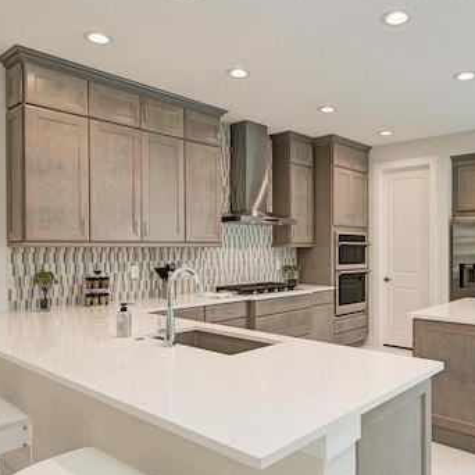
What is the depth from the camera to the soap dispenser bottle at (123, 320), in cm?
241.8
